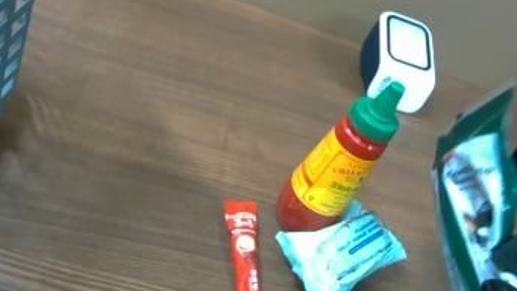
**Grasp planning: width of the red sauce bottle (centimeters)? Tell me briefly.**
4.8cm, roughly.

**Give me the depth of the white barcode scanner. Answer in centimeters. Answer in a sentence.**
Its depth is about 68.3cm.

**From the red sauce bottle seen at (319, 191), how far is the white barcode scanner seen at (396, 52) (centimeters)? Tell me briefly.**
About 32.8cm, straight-line.

